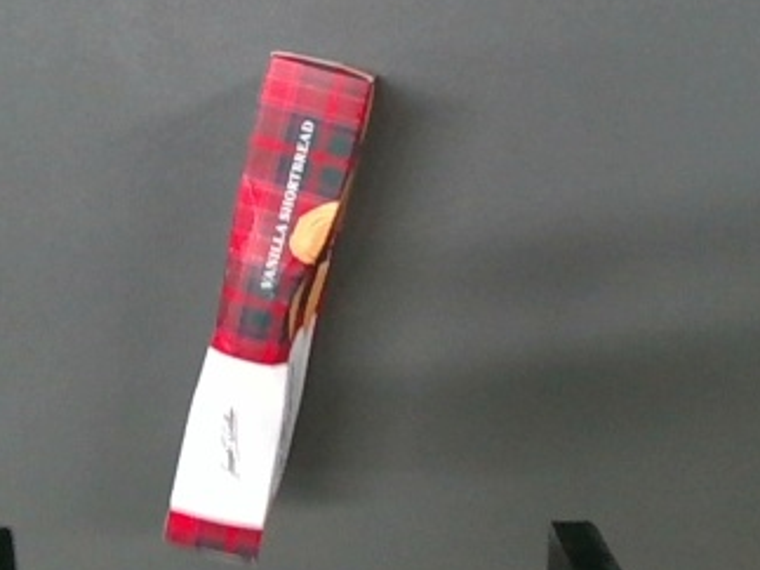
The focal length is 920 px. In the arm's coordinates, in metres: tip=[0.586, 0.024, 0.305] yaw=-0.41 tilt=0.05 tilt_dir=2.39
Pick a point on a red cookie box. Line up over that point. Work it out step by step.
Red cookie box: pixel (271, 300)
Where the gripper would land: (344, 253)
Offset right in the image ≈ -0.023 m
Offset up in the image ≈ 0.001 m
Image right, in the arm's axes = (cos(yaw), sin(yaw)) = (cos(-0.41), sin(-0.41)) = (0.917, -0.399)
Image up, in the arm's axes = (-sin(yaw), cos(yaw)) = (0.399, 0.917)
Move = offset right * image right + offset up * image up = -0.023 * (0.917, -0.399) + 0.001 * (0.399, 0.917) = (-0.021, 0.010) m
Goal = tip + move = (0.586, 0.024) + (-0.021, 0.010) = (0.565, 0.034) m
Length of the move = sqrt((-0.021)^2 + 0.010^2) = 0.023 m
Lined up before the move (within 0.02 m)? 0.023 >= 0.02, so no
